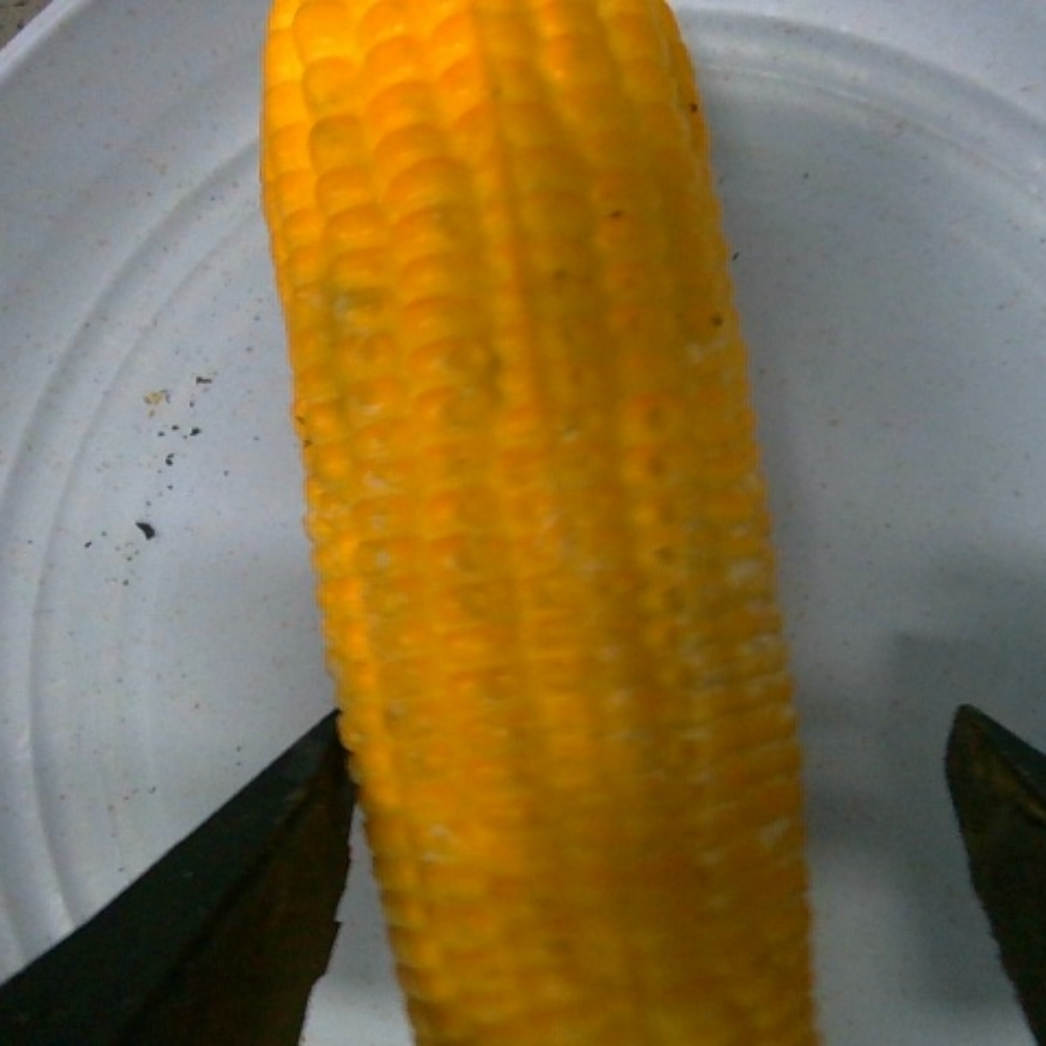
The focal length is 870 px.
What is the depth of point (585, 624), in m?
0.075
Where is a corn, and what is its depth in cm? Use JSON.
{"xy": [537, 517], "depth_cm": 7.5}
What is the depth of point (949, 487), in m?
0.116
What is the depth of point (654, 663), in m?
0.076
